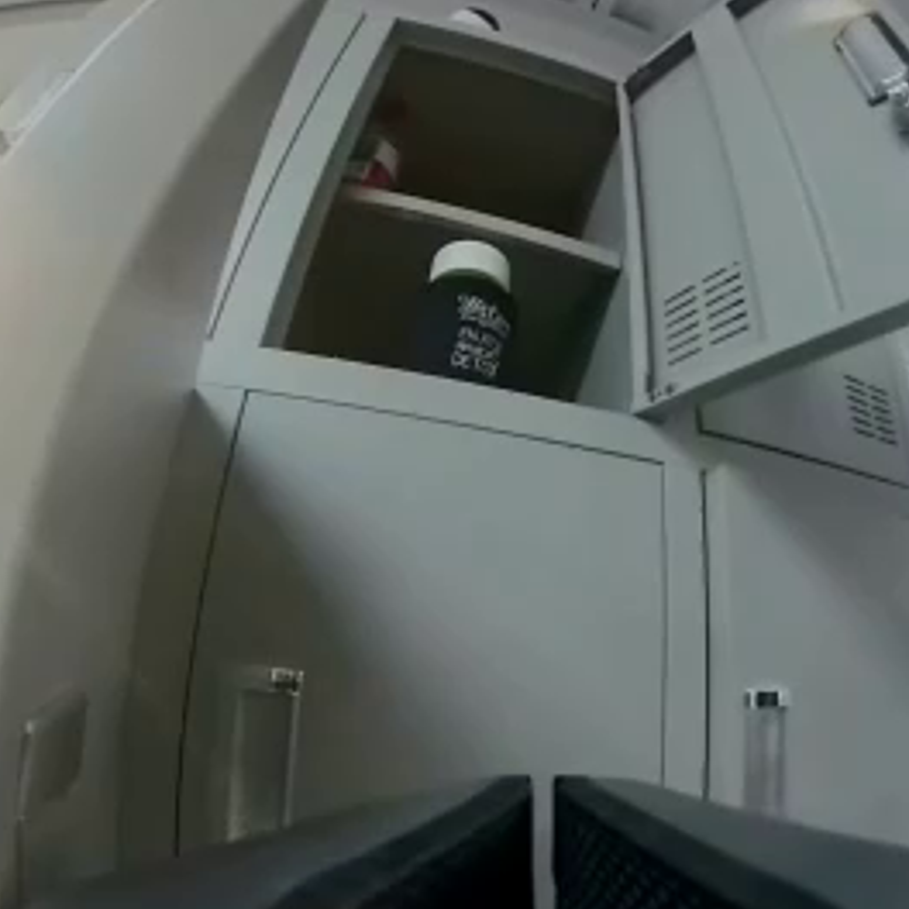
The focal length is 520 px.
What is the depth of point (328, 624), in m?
0.25
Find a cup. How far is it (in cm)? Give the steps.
Pixel: (469, 311)
Edge pixels: (420, 298), (511, 320)
Apparent size = √((511 - 420)² + (320 - 298)²) = 94 px
Physical size ≈ 6.9 cm
Depth = focal length × physical size / apparent size = 520 × 6.9 / 94 = 38.2 cm
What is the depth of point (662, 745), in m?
0.29
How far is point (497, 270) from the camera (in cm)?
38.4
